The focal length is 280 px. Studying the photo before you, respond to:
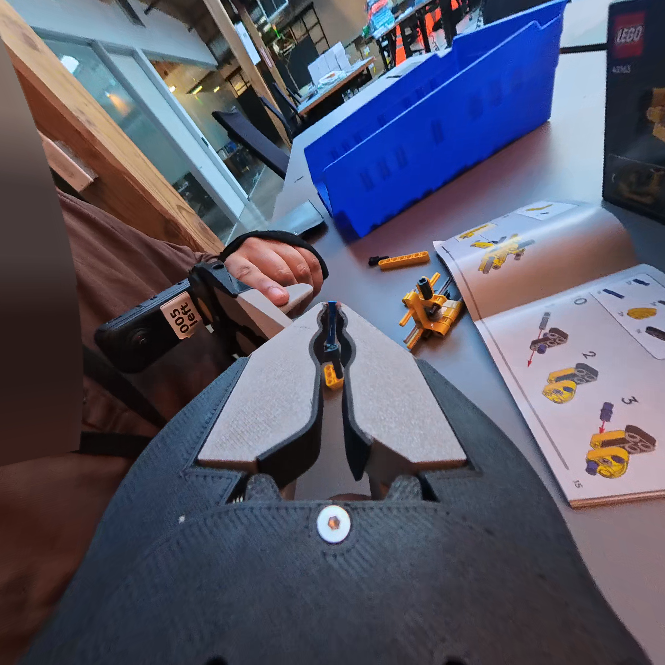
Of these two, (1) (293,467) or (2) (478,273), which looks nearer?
(1) (293,467)

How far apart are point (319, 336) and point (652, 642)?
155mm

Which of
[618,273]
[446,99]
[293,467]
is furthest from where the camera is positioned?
[446,99]

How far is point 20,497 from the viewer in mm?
178

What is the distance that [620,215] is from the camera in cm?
20.8

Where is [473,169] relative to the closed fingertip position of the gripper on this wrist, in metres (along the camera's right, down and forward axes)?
(0.181, -0.195, 0.204)

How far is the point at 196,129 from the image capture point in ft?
13.60

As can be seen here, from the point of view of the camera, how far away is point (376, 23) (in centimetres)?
487.6

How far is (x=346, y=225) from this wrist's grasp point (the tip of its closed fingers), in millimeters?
257

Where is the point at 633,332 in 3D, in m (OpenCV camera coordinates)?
(0.166, 0.000, 0.154)

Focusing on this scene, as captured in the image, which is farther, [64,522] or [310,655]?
[64,522]

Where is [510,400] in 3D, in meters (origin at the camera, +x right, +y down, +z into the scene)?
(0.106, 0.040, 0.166)

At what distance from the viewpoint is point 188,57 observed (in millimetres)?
4587

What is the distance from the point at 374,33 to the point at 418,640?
6.98 metres

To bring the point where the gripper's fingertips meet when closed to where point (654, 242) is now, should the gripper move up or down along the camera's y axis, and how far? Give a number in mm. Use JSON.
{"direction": "up", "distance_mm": 44}

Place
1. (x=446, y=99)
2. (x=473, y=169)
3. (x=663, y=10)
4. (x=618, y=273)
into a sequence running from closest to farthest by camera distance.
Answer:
1. (x=663, y=10)
2. (x=618, y=273)
3. (x=446, y=99)
4. (x=473, y=169)

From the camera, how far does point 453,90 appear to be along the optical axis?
29.1 cm

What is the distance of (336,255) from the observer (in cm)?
39.7

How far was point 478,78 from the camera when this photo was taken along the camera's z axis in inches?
11.40

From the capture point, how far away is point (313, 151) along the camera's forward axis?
47.9 centimetres

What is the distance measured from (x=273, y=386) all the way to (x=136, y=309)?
8.29 inches

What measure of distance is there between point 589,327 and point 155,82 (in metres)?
5.56

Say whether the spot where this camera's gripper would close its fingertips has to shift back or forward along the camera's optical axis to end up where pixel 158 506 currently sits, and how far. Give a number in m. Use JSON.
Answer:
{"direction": "back", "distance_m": 0.097}

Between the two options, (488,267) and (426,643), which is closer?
(426,643)

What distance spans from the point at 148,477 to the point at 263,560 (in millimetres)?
33

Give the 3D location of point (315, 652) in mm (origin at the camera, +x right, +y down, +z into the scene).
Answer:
(-2, 42, 37)

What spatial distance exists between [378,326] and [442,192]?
8.77 inches
